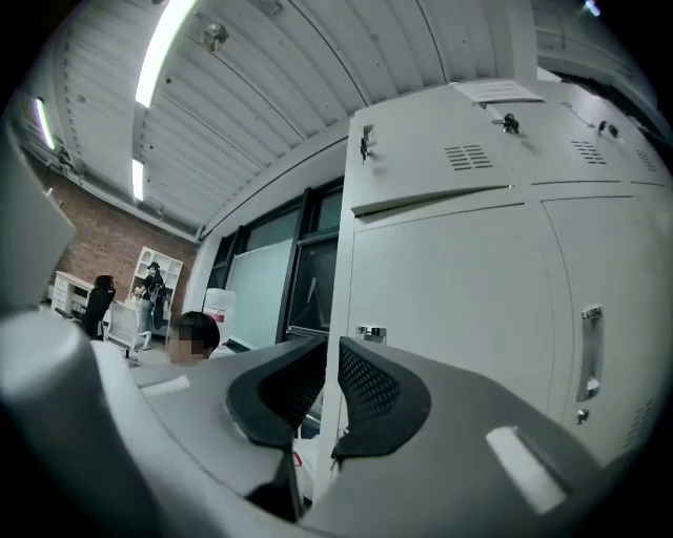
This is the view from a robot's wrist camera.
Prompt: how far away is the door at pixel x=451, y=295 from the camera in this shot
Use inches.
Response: Approximately 6.1 in.

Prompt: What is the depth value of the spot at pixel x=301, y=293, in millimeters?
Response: The camera is 1359 mm from the spot at pixel x=301, y=293.

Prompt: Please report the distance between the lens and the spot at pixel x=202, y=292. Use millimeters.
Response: About 2565 mm from the camera.

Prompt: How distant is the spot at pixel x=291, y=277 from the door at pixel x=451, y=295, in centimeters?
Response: Estimated: 128.0 cm.

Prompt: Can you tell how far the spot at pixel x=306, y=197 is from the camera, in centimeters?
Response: Close to 162.3 cm.

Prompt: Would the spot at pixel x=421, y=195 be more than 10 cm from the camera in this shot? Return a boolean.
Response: True

